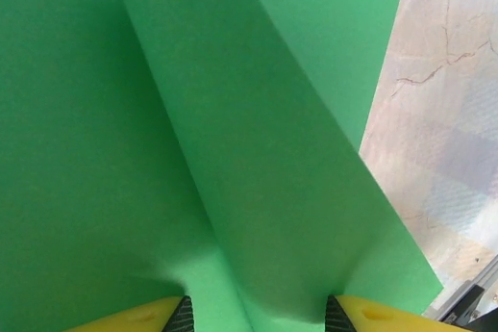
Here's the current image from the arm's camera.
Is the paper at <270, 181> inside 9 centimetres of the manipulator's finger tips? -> yes
